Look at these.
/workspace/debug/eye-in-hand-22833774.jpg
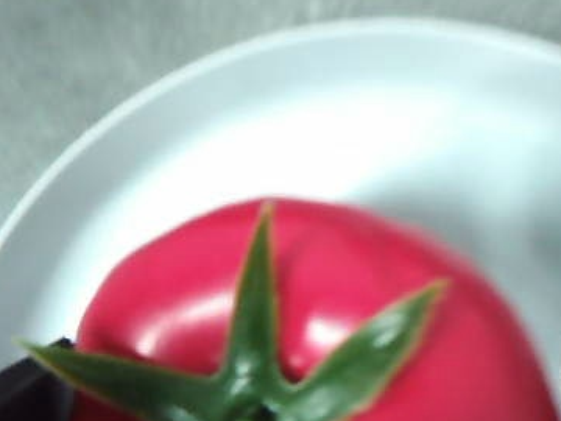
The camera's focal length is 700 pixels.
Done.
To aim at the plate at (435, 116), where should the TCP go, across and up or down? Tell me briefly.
Approximately 2.4 centimeters right and 3.1 centimeters up.
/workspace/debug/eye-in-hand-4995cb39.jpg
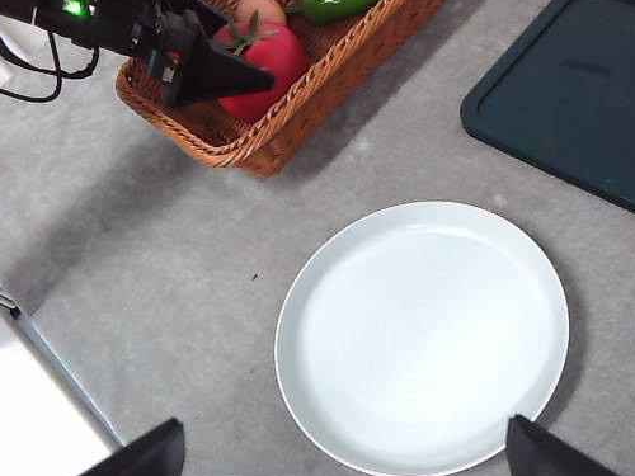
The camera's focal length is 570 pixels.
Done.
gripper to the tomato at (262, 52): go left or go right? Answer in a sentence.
Pretty sure it's left.
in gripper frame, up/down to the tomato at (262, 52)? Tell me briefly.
8.8 centimeters up in the wrist view.
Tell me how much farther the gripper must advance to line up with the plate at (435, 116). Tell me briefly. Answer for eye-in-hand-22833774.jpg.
4.6 centimeters more.
